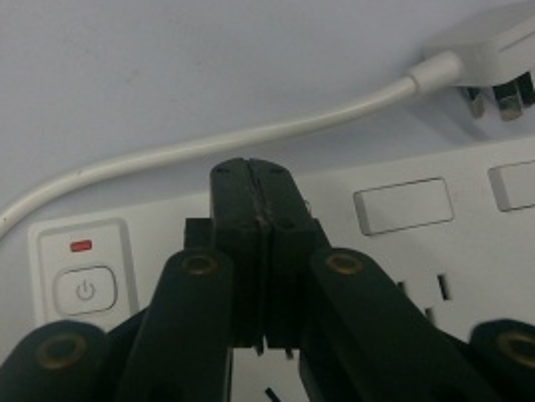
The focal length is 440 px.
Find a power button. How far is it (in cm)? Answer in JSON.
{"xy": [84, 291], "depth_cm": 13.3}
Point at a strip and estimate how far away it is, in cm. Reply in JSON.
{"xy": [488, 231], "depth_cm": 13.4}
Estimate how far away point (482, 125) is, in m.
0.164
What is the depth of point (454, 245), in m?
0.133
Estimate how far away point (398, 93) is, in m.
0.144
